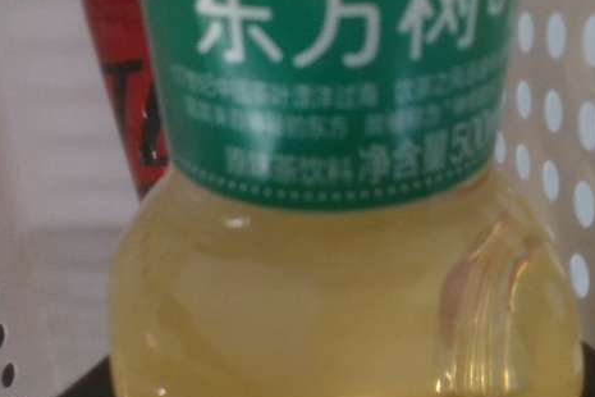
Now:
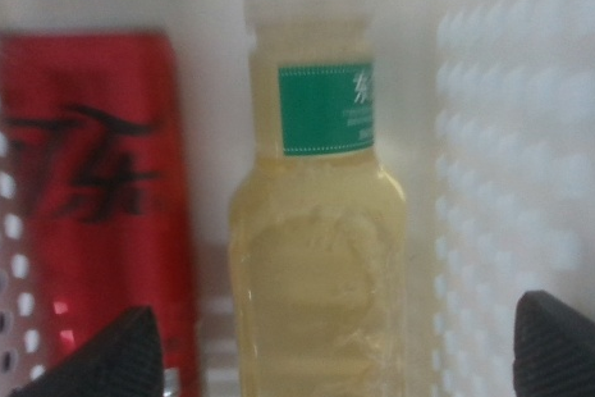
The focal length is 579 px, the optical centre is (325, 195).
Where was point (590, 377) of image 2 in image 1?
on the gripper
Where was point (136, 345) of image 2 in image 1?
on the gripper
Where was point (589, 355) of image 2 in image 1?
on the gripper
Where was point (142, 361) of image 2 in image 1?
on the gripper
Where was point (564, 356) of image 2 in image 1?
on the gripper
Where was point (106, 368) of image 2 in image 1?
on the gripper
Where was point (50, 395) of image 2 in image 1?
on the gripper
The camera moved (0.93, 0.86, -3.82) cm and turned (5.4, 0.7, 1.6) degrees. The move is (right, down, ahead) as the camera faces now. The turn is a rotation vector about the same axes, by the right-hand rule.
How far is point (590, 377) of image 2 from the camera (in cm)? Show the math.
Match in image 1: it moves with the camera, so can't triangulate
Depth by eye ≈ 9.1 cm
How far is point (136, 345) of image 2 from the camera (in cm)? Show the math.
Match in image 1: it moves with the camera, so can't triangulate
Depth by eye ≈ 10.4 cm
